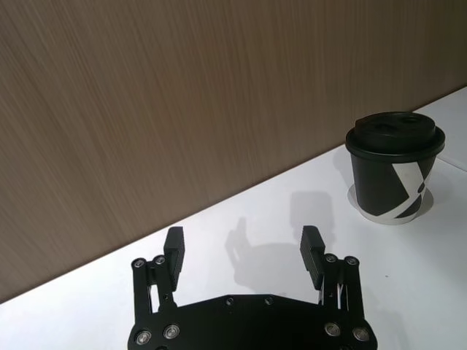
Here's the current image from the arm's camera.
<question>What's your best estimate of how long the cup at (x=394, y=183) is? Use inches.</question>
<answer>It's about 4.8 in long.</answer>
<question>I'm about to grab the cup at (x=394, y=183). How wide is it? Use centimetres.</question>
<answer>About 8.3 cm.</answer>
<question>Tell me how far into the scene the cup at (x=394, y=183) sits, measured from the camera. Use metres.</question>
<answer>Somewhere near 0.281 m.</answer>
